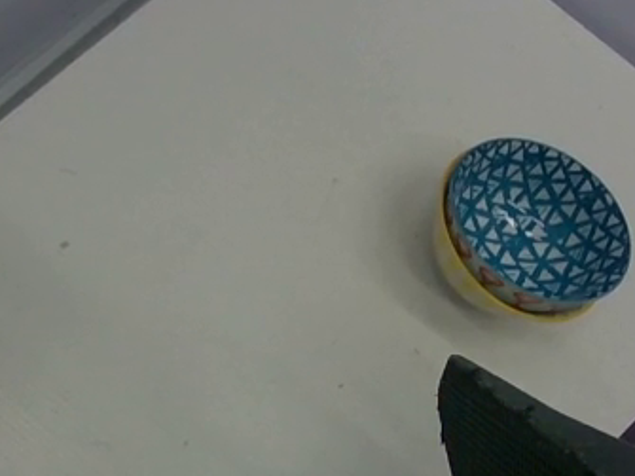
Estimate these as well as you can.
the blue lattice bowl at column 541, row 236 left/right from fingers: Right: 20.5 centimeters.
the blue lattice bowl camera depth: 48.8 centimeters.
